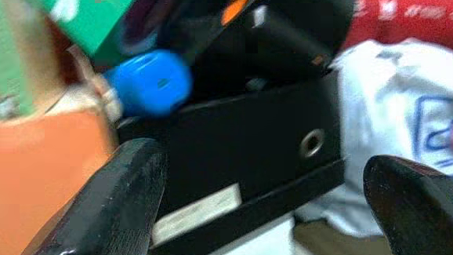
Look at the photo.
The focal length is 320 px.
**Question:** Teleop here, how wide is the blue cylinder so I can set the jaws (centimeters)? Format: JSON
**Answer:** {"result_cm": 4.7}

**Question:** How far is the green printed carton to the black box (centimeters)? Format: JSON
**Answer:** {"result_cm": 16.9}

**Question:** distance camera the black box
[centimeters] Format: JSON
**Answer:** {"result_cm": 26.0}

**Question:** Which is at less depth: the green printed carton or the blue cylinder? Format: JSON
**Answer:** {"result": "blue cylinder"}

